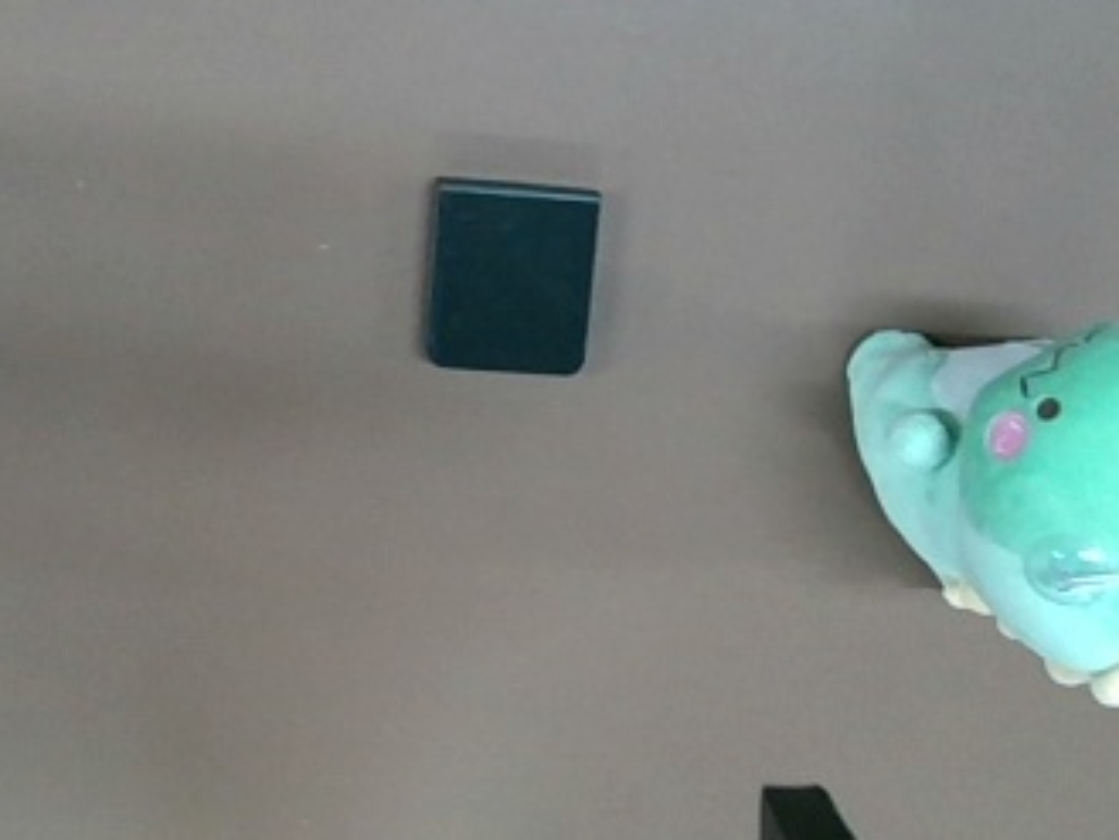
Input: Can you measure the small black phone at x=515, y=273 to the green plush dinosaur at x=1086, y=481 in centimeters? Digits only.
Output: 24.6
Input: Which one's further back, the small black phone at x=515, y=273 or the green plush dinosaur at x=1086, y=481?
Output: small black phone
Input: Determine whether the small black phone at x=515, y=273 is narrower than 4.7 centimeters. Answer yes or no.
Output: no
